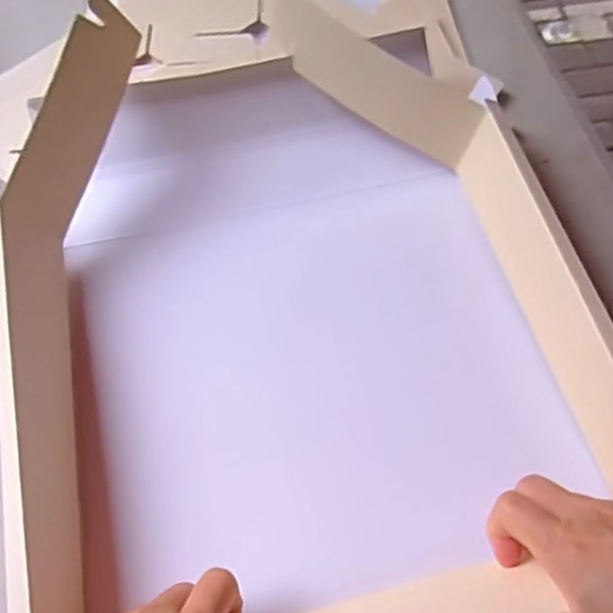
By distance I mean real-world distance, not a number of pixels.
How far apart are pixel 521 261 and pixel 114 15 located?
350mm

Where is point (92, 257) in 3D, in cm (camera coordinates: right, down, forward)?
(-15.5, -3.2, 48.3)

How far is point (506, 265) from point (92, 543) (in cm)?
32.8

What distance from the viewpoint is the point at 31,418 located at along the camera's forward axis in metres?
0.363

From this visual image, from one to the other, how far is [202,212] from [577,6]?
2.062 m

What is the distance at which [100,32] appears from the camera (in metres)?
0.508

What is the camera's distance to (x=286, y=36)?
1.714 feet

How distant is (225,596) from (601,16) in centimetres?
229.0

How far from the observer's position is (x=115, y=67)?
517mm

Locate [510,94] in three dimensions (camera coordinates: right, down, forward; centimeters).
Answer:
(18.0, -18.1, 59.9)

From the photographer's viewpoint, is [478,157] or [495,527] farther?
[478,157]

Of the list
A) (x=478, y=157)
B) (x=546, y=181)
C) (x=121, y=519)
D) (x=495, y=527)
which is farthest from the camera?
(x=546, y=181)

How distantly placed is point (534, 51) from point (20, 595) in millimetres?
608

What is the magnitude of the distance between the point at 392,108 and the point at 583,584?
0.368 metres

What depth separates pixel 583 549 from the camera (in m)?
0.287

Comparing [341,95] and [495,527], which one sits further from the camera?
[341,95]

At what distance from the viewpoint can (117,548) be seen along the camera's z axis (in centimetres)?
37.1

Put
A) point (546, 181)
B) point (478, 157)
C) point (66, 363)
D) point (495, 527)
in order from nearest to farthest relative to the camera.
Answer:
point (495, 527), point (66, 363), point (478, 157), point (546, 181)

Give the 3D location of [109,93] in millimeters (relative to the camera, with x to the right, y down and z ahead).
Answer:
(-147, -155, 514)

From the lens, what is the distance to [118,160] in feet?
1.655

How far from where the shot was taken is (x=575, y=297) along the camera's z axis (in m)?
0.394

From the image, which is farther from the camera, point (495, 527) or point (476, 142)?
point (476, 142)

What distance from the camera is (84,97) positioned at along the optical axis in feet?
1.629
